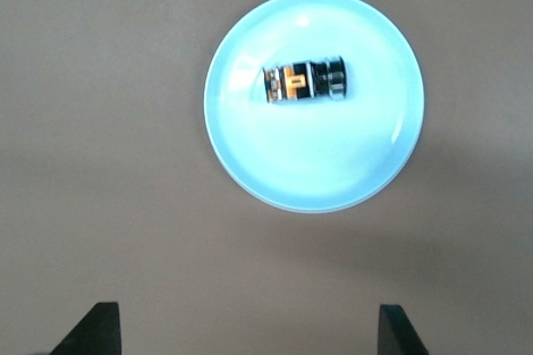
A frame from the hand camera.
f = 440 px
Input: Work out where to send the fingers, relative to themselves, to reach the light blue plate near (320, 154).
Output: right by 48 mm, up by 49 mm and forward by 232 mm
